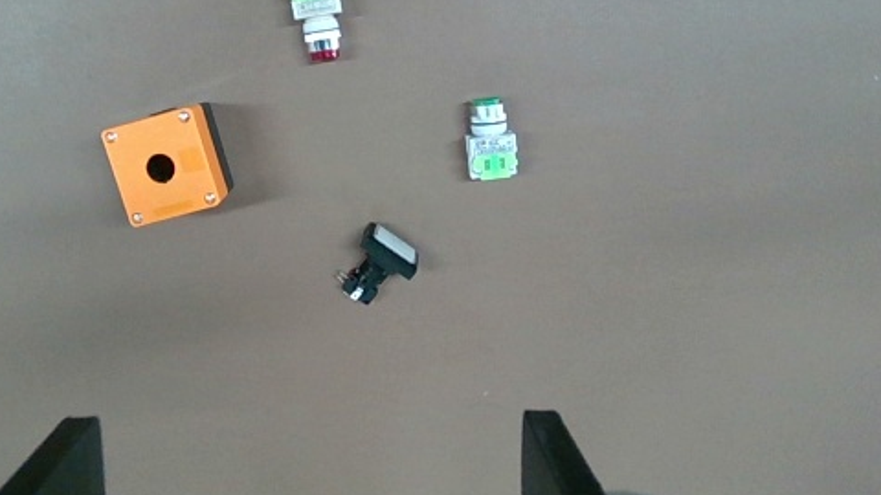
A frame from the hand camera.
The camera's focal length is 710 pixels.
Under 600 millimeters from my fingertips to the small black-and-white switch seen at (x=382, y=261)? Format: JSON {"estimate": true}
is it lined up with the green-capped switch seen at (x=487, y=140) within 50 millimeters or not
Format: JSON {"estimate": false}
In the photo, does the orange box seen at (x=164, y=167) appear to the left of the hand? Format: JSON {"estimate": true}
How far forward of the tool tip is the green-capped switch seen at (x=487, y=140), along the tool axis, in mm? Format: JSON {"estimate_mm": 406}
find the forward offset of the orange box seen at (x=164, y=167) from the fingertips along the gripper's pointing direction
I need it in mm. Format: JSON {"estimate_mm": 379}
